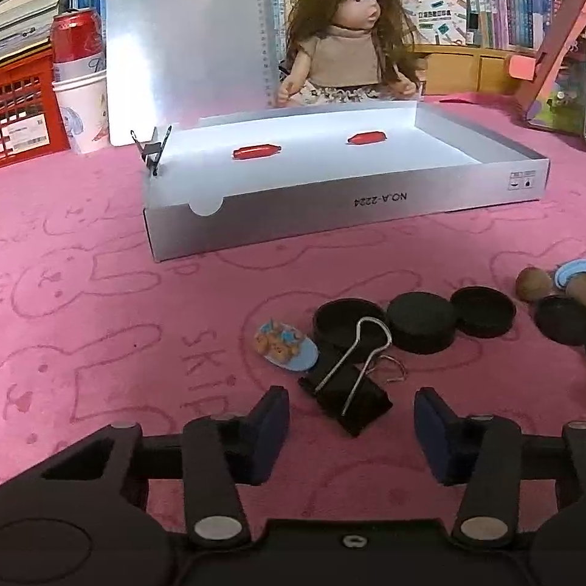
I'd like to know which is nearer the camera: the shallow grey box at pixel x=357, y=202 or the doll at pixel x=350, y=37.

shallow grey box

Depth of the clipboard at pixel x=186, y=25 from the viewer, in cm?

48.4

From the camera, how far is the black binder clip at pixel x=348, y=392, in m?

0.170

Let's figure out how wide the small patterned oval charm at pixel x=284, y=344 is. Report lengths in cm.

1.8

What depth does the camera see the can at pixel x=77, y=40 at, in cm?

39.5

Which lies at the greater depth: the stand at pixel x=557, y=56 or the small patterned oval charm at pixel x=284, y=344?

stand

